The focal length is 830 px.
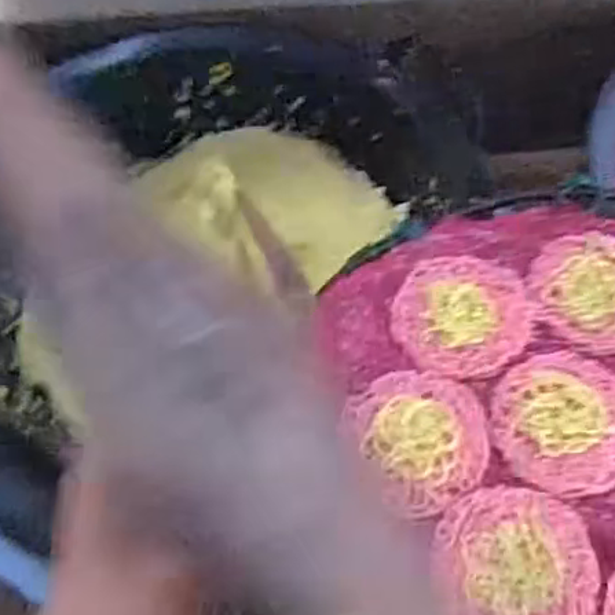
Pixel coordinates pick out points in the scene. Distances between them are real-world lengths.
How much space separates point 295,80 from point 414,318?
1.071 feet

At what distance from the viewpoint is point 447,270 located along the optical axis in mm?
499

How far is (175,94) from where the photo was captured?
750 mm

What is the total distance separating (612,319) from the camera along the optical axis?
473 millimetres

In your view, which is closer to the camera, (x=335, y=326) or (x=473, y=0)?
(x=335, y=326)

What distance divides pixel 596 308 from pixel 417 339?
108 millimetres

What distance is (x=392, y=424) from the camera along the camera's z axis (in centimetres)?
44.1

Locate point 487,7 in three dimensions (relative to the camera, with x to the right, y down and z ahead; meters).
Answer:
(0.199, -0.332, 0.893)

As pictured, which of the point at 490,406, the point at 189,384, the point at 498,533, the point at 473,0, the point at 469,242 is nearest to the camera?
the point at 189,384

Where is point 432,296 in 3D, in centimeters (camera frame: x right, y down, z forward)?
(7.4, -0.7, 48.4)

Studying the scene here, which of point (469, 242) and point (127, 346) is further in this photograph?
point (469, 242)

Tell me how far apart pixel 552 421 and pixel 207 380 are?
0.895ft

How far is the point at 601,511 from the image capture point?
0.415m

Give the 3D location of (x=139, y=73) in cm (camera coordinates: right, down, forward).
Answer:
(-14.8, -20.8, 74.1)

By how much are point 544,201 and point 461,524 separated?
231 millimetres

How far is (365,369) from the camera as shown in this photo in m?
0.476

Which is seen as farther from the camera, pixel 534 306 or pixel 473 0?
pixel 473 0

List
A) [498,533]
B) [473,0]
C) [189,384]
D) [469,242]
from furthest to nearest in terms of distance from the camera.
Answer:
1. [473,0]
2. [469,242]
3. [498,533]
4. [189,384]

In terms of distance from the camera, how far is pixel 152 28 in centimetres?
72.7

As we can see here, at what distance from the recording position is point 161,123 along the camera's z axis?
76.2cm

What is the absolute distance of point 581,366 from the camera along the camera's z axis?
1.500 ft

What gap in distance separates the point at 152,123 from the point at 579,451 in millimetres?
502

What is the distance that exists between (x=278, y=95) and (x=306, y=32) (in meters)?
0.062
